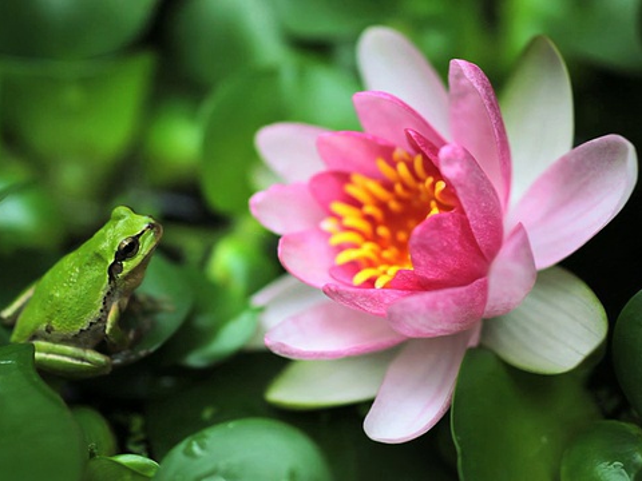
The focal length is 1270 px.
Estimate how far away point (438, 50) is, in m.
0.281
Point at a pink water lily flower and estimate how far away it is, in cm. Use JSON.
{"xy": [435, 235], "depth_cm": 21.5}
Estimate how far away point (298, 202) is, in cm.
24.4
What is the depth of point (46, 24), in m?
0.295
